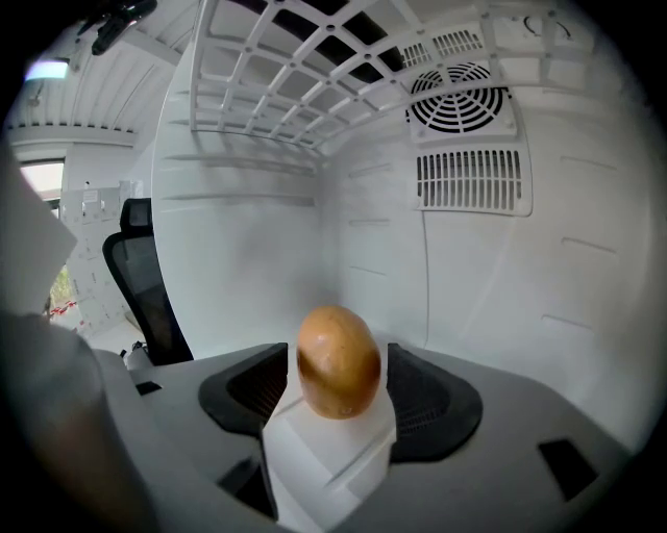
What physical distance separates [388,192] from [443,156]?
59 mm

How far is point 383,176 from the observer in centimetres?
14.1

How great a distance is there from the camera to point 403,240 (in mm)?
141

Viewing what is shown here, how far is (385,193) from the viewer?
0.14 m

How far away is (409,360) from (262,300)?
0.559 feet

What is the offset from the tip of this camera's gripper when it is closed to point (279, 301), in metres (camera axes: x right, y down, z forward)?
(-0.063, -0.008, 0.091)

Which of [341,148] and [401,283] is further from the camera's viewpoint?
[341,148]

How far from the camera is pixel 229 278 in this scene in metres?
0.15

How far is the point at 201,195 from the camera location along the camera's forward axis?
0.12 meters

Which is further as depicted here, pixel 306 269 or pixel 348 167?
pixel 306 269

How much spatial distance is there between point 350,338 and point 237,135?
0.21 m

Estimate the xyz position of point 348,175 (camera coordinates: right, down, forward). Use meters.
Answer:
(0.018, -0.109, 0.173)

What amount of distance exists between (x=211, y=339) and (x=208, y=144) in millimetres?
211

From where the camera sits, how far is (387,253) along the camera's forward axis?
15.7 centimetres

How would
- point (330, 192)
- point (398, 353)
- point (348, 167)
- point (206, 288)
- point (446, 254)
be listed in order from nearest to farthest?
point (398, 353) → point (446, 254) → point (206, 288) → point (348, 167) → point (330, 192)

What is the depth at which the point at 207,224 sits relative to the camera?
0.13 m

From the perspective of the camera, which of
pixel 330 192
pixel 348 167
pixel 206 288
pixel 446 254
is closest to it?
pixel 446 254

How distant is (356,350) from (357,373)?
13 millimetres

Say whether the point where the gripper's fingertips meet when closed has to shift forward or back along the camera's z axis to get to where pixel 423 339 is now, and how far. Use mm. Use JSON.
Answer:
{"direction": "forward", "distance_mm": 33}

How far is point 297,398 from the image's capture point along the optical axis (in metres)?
0.12

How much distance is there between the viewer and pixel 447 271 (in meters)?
0.12

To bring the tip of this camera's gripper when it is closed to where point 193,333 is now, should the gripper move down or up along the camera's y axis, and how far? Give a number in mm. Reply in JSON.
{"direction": "down", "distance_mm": 21}

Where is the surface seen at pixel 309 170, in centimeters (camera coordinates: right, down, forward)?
(-3.2, -12.8, 18.9)

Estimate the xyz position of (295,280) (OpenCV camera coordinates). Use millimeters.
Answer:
(-50, 19, 207)

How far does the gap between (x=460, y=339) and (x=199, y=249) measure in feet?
0.85

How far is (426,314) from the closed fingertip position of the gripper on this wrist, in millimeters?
100

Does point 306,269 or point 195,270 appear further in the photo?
point 306,269
